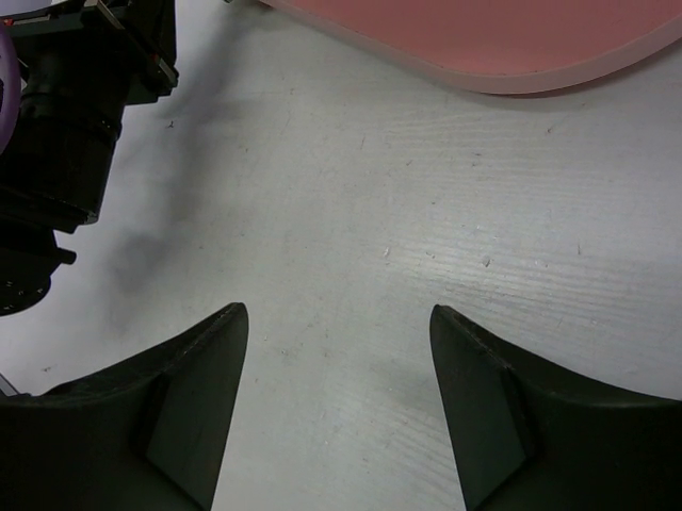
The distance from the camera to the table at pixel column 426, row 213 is 9 inches.
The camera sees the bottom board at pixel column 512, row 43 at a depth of 7 inches.
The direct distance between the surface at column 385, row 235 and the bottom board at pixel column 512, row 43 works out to 4 inches.
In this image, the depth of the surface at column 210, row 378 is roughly 4 inches.
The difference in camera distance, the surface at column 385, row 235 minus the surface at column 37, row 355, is -7 inches.
